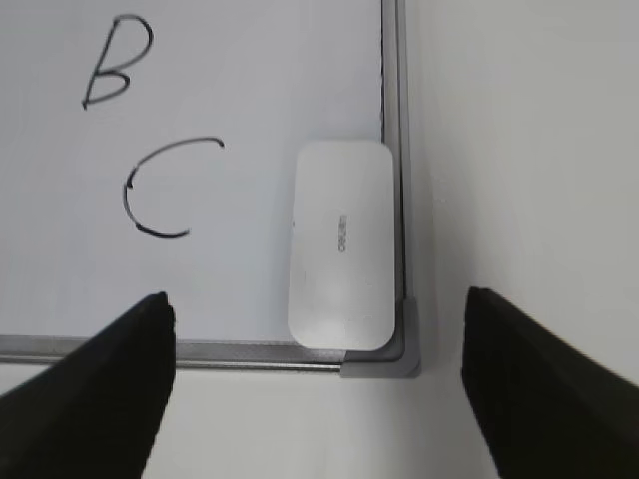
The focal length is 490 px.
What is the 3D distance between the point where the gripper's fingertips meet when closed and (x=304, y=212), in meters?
0.178

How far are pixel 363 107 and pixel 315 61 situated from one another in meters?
0.054

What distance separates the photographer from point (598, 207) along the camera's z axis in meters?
0.314

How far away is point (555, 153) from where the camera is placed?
0.329 meters

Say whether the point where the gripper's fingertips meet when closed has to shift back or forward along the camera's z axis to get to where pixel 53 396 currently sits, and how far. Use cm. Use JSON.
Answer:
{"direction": "back", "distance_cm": 4.6}

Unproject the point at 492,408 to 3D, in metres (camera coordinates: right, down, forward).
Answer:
(0.036, 0.040, 0.104)

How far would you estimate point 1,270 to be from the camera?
1.085 feet

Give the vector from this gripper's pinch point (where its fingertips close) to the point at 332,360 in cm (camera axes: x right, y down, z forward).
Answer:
(0.8, 5.7, 16.8)

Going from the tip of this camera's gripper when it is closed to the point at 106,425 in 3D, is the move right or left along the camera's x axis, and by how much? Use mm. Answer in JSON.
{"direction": "left", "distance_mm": 36}

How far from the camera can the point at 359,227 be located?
289mm

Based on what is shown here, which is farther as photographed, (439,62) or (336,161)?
(439,62)

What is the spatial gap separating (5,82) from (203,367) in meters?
0.273

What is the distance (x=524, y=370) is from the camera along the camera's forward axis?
0.297 feet

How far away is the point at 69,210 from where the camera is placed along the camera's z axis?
340 millimetres

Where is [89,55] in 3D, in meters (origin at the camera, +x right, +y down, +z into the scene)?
(-0.179, -0.128, 0.381)

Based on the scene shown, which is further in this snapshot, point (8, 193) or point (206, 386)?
point (8, 193)

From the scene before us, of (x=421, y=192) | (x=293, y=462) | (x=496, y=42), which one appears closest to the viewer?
(x=293, y=462)

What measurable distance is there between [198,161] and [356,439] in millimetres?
208

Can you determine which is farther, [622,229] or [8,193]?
[8,193]

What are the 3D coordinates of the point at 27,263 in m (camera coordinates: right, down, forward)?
(-0.197, 0.028, 0.330)

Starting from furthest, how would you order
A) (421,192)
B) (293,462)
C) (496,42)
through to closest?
(496,42)
(421,192)
(293,462)

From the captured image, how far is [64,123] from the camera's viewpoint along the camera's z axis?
363 millimetres

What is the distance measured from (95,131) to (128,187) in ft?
0.177

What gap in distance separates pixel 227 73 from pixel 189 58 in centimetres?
3.3

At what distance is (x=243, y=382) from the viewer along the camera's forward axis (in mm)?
299

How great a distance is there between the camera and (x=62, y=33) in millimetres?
391

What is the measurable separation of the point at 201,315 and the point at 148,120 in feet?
0.492
